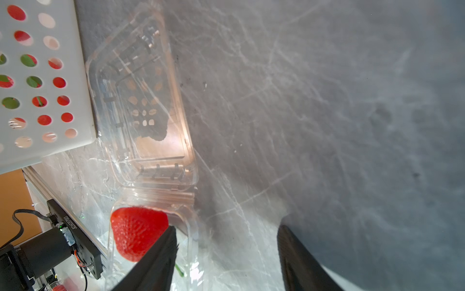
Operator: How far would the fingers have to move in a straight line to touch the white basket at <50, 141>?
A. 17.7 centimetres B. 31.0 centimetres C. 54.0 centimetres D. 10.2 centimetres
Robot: A. 17.7 centimetres
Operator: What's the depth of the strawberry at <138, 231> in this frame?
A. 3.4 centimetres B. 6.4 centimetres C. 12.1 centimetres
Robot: C. 12.1 centimetres
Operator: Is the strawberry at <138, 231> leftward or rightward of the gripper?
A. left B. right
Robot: A. left
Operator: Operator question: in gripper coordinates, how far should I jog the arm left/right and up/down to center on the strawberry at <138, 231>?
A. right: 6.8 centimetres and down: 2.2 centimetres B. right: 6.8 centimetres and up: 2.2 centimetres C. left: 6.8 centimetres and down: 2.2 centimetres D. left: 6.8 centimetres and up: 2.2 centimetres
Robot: C. left: 6.8 centimetres and down: 2.2 centimetres
